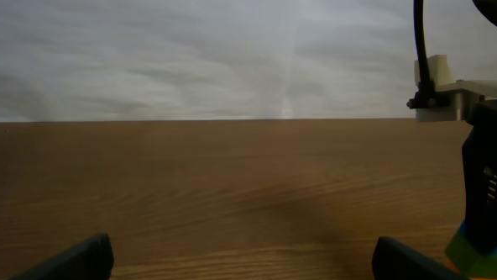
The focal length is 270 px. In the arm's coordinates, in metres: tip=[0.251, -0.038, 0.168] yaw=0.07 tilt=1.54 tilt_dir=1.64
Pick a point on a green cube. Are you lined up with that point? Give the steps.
Green cube: pixel (472, 251)
Going straight down, the gripper lands: below the image
Error right in the image ≈ 0.194 m
Error up in the image ≈ 0.091 m
Image right, in the arm's axes = (cos(yaw), sin(yaw)) = (cos(0.07), sin(0.07)) = (0.998, 0.070)
Image up, in the arm's axes = (-sin(yaw), cos(yaw)) = (-0.070, 0.998)
Move = error right × image right + error up × image up = 0.194 × (0.998, 0.070) + 0.091 × (-0.070, 0.998) = (0.187, 0.104) m
Goal = tip + move = (0.251, -0.038) + (0.187, 0.104) = (0.438, 0.066) m
Distance to move = √(0.187² + 0.104²) = 0.214 m
Lined up (within 0.02 m)? 0.214 ≥ 0.02, so no
